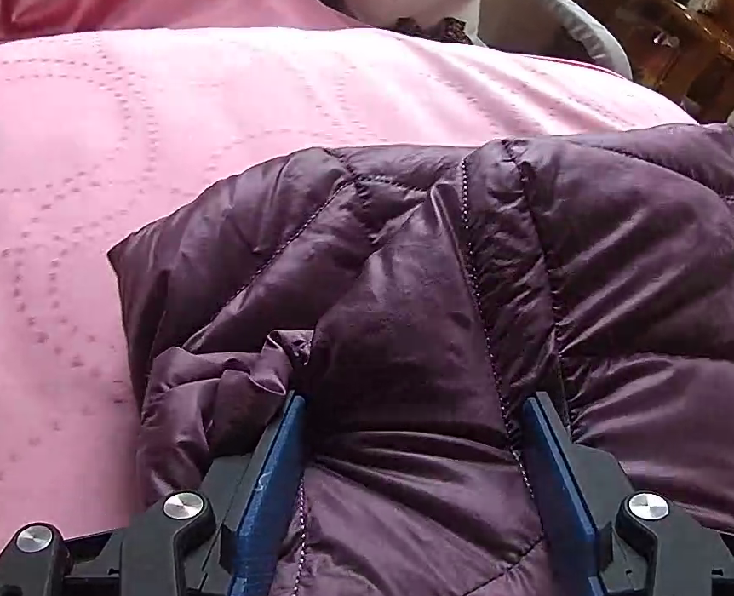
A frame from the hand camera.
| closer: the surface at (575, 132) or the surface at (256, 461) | surface at (256, 461) |
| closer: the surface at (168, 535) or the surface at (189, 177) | surface at (168, 535) |
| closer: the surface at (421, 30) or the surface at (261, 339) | surface at (261, 339) |
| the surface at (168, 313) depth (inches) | 5.2 |
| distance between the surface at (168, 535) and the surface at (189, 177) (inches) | 7.3 |
